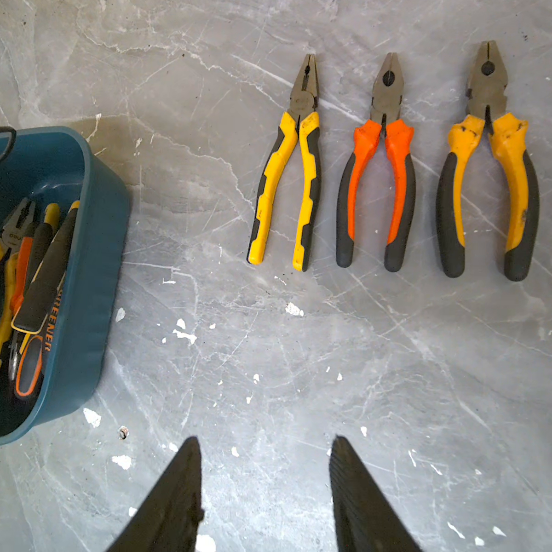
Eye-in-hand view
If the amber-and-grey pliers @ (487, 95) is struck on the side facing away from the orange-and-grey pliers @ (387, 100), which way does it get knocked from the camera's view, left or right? left
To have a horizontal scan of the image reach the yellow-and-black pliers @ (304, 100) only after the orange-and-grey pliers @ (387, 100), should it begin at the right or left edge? right
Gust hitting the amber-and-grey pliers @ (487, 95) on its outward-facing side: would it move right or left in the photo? left
